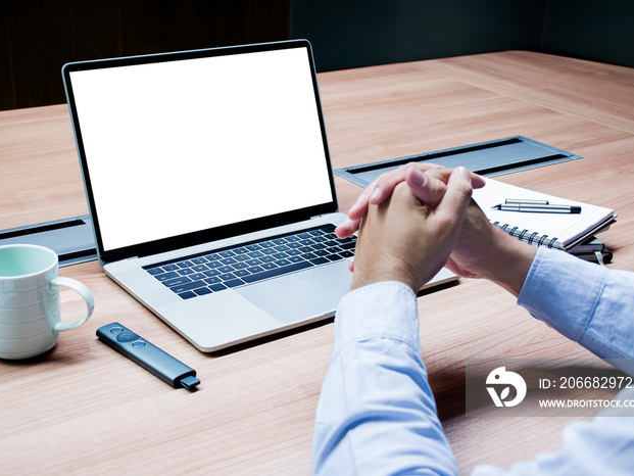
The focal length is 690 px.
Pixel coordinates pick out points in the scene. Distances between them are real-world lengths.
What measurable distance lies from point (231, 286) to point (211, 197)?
0.57 ft

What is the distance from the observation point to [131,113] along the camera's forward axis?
0.99 m

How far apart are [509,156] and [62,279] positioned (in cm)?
108

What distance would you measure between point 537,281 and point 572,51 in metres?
3.55

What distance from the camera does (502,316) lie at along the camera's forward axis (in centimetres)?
94

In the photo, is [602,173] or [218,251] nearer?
[218,251]

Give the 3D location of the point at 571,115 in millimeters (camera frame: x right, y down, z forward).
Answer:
(692, -332, 1900)

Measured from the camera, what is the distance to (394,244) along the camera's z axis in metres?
0.77

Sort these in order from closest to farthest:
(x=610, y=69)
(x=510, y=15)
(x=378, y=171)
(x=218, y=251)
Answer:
(x=218, y=251), (x=378, y=171), (x=610, y=69), (x=510, y=15)

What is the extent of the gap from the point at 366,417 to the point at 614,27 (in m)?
3.64

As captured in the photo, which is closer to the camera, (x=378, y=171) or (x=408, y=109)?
(x=378, y=171)

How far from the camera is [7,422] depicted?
695 mm

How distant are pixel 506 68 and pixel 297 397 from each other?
6.28 ft

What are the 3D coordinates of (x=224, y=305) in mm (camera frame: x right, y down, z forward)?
(-120, 88, 891)

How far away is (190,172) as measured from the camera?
1.03 m

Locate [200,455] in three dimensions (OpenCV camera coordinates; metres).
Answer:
(-0.11, 0.21, 0.66)

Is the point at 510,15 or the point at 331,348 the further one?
the point at 510,15

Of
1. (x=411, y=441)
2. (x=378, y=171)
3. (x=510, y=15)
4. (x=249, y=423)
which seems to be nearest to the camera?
(x=411, y=441)

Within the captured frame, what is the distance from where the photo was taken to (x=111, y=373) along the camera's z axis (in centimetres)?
78

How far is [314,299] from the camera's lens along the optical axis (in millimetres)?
919

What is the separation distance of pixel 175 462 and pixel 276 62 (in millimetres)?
690

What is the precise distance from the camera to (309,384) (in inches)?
30.6

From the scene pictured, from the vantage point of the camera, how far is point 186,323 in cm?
85
